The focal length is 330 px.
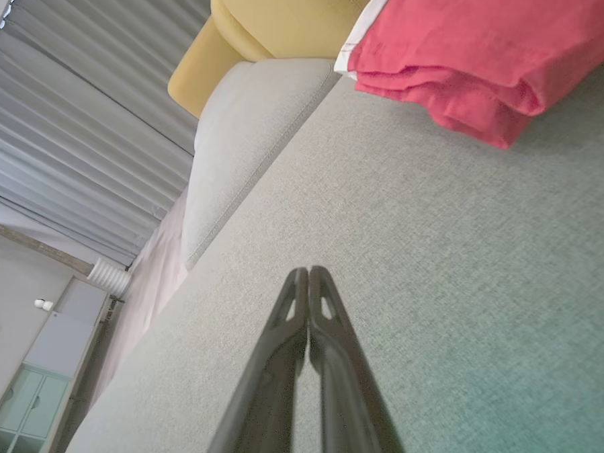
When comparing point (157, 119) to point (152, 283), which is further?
point (157, 119)

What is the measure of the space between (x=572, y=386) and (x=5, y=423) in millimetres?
2614

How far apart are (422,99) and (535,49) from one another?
0.169ft

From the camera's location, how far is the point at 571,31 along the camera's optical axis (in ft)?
0.395

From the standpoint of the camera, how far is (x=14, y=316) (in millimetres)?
2574

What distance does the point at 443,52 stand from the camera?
0.152 m

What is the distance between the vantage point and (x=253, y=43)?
1617mm

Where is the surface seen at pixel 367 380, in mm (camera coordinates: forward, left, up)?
(63, -13, -30)

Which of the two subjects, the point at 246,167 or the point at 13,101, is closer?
the point at 246,167

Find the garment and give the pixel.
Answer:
(480, 43)

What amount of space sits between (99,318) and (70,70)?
2.358 metres

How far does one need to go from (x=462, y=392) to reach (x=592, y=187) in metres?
0.099

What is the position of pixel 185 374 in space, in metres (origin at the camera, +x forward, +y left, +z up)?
(0.291, 0.106, -0.134)

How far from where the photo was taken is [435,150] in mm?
204

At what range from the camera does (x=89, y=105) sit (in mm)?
3377

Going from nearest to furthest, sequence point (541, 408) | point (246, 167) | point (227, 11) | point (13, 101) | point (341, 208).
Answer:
point (541, 408)
point (341, 208)
point (246, 167)
point (227, 11)
point (13, 101)

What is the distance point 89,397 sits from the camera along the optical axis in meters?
2.310

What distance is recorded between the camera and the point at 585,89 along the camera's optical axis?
0.505 ft
